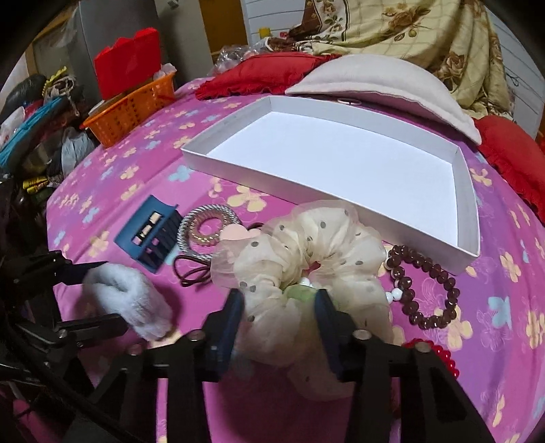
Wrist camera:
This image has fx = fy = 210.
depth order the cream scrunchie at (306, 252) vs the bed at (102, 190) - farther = bed
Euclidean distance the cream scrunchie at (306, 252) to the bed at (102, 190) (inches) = 15.3
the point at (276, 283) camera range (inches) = 4.4
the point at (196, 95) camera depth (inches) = 20.4
